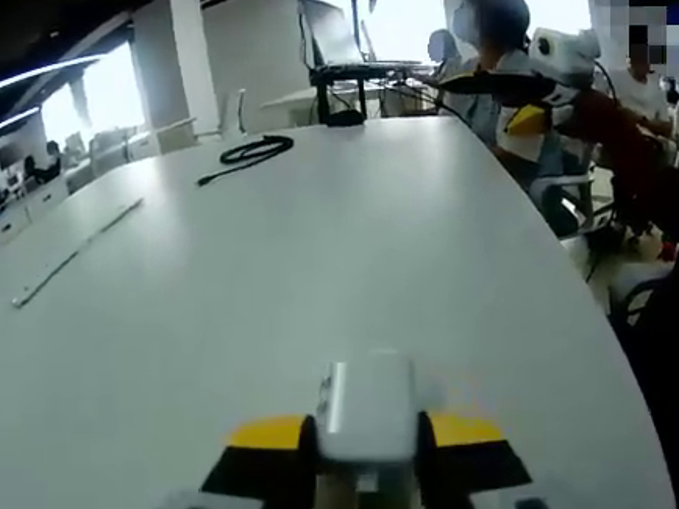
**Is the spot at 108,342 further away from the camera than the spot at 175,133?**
Nope.

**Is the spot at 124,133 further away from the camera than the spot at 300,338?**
Yep.

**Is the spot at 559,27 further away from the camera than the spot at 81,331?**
Yep.

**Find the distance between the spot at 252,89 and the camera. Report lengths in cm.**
458

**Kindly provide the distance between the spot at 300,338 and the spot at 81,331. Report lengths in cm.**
20

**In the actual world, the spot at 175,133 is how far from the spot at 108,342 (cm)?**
420

